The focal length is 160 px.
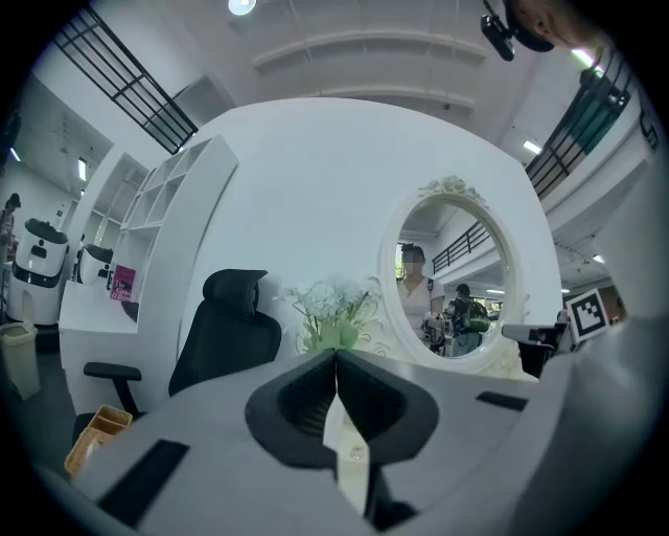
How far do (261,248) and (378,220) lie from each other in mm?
493

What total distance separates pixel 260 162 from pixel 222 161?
0.845ft

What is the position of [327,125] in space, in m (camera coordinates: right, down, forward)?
(-0.034, -0.936, 0.815)

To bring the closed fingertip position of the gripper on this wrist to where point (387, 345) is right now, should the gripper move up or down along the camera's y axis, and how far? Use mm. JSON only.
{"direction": "down", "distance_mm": 169}

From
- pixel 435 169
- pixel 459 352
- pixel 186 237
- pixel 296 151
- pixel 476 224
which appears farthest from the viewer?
pixel 296 151

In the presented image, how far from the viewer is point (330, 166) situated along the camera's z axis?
68.5 centimetres

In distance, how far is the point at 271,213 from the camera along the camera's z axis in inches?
27.01

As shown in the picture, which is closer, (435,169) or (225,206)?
(435,169)

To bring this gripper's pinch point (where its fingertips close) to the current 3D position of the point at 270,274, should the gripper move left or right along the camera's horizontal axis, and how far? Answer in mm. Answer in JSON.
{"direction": "left", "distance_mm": 257}

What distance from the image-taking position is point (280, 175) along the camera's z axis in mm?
749

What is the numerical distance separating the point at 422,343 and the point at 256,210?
2.862ft

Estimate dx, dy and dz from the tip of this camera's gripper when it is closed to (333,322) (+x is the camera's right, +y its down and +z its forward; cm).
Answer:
(-0.7, 1.9, 9.6)

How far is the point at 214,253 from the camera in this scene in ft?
2.319

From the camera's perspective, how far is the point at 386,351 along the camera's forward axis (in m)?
0.411

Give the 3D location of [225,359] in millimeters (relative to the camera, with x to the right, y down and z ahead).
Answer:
(-338, 284, 400)

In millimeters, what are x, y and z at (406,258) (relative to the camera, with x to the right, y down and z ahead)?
(244, -38, 499)

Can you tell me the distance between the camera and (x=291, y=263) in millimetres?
595

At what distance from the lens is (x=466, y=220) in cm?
48.8

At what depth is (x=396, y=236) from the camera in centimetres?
49.1

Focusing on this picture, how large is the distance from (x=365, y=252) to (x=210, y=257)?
0.773 m

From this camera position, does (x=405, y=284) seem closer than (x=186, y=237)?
Yes

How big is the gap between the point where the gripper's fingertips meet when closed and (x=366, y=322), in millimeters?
369

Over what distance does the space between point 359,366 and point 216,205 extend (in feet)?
3.733

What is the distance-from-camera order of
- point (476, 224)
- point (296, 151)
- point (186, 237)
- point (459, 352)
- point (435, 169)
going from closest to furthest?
point (459, 352) → point (476, 224) → point (435, 169) → point (186, 237) → point (296, 151)

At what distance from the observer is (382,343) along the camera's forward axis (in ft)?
1.384

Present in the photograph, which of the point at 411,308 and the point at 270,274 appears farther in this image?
the point at 270,274

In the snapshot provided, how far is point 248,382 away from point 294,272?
1.750 ft
